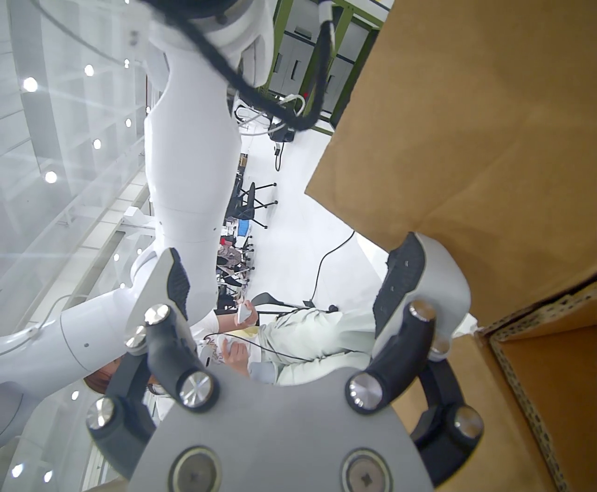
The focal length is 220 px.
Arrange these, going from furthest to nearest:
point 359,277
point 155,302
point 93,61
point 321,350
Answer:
1. point 93,61
2. point 359,277
3. point 321,350
4. point 155,302

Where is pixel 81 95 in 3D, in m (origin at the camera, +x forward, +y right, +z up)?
(3.639, -3.602, 2.481)

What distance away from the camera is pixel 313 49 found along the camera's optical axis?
1337 millimetres

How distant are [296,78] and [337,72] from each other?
278 millimetres

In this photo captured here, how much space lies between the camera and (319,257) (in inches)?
73.10

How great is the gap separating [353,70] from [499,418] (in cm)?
179.7

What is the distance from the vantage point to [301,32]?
4.151ft

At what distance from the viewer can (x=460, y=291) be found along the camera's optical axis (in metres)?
0.071

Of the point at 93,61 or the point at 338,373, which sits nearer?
the point at 338,373

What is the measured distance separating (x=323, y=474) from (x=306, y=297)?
1983mm

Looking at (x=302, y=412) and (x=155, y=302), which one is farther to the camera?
(x=155, y=302)

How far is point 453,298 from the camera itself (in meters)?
0.070

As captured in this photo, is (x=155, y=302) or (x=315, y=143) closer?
(x=155, y=302)

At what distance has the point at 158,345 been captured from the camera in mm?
68

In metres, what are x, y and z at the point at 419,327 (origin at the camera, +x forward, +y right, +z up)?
(0.065, 0.041, -0.028)

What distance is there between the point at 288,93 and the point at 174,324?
1804 mm

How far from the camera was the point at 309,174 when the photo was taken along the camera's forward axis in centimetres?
232.2

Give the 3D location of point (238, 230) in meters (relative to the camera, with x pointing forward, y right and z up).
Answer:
(4.032, -0.893, 0.095)

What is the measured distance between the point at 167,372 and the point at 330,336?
668 millimetres

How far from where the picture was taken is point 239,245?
4191 millimetres

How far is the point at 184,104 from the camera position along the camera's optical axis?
157 mm

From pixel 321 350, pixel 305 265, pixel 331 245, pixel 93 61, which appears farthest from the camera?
pixel 93 61

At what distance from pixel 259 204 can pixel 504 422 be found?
11.886 ft
